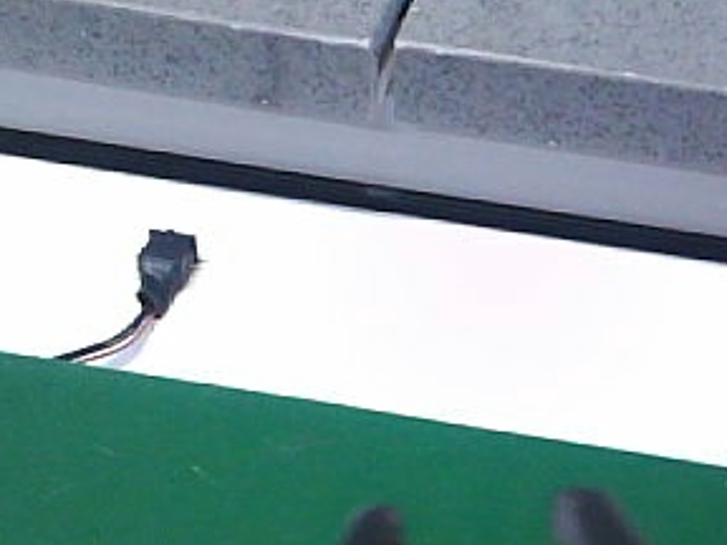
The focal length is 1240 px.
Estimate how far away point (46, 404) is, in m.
0.38
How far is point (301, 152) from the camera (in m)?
0.56
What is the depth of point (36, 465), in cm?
36.3
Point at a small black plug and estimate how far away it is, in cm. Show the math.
Pixel: (170, 253)
Opposite edges: (144, 305), (181, 233)
Size in pixels = √((181 - 144)² + (305 - 233)²) = 81 px
Actual size ≈ 3.5 cm
Depth = focal length × actual size / size in pixels = 1240 × 3.5 / 81 = 53.6 cm
